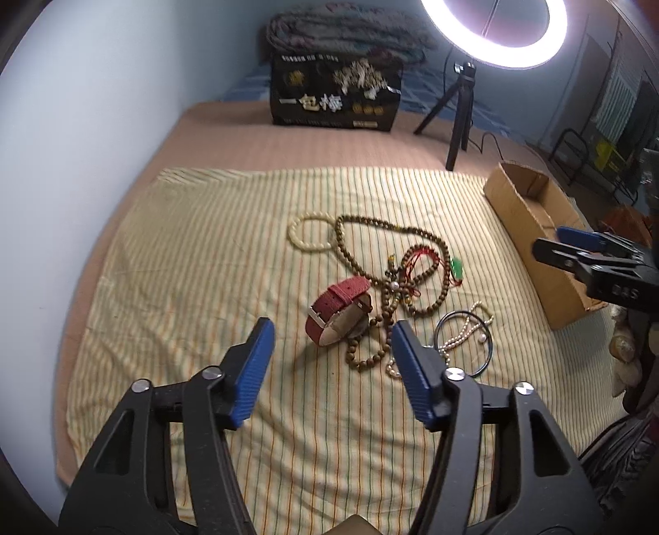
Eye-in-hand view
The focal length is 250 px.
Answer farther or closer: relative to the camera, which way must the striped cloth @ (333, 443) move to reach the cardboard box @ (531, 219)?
Farther
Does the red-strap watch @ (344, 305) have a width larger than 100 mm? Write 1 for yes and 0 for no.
0
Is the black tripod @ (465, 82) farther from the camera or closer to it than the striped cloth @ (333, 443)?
Farther
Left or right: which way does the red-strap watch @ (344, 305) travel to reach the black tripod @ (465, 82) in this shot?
Right
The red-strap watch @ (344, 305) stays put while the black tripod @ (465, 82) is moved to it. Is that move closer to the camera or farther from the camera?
Closer
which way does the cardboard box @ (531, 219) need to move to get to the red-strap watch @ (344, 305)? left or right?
Left
